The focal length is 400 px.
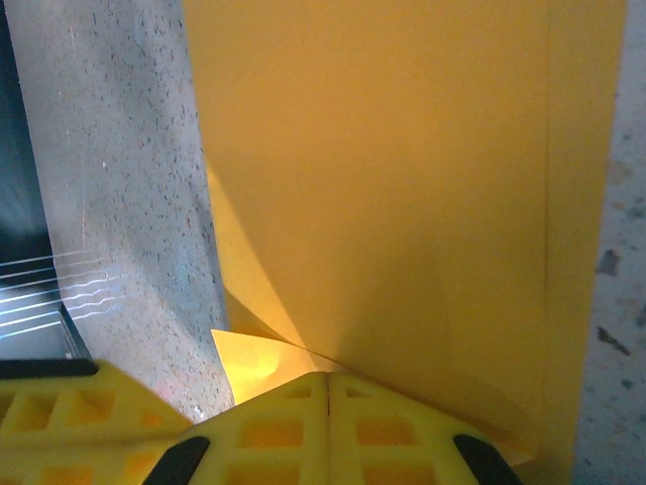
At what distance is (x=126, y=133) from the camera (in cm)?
19.0

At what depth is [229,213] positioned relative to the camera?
12.3cm

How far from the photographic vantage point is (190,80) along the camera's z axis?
0.419ft

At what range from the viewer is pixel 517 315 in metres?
0.059

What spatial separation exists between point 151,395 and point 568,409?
0.096 m

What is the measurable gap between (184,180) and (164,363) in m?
0.114

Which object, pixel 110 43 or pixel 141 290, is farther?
pixel 141 290

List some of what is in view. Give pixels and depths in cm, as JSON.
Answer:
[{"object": "paper", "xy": [404, 182], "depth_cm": 7.1}]

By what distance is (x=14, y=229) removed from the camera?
56.3 cm

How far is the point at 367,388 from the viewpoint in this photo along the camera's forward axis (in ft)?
0.266

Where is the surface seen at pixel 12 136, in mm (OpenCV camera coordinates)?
(-424, -149, 532)

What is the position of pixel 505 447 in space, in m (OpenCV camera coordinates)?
(0.030, 0.033, 0.065)

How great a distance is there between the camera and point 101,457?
90 millimetres

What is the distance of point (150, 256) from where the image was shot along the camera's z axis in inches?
7.65

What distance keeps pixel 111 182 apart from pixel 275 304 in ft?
0.557

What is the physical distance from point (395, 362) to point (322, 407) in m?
0.018

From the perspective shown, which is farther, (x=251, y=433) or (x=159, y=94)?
(x=159, y=94)

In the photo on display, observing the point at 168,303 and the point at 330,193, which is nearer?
the point at 330,193
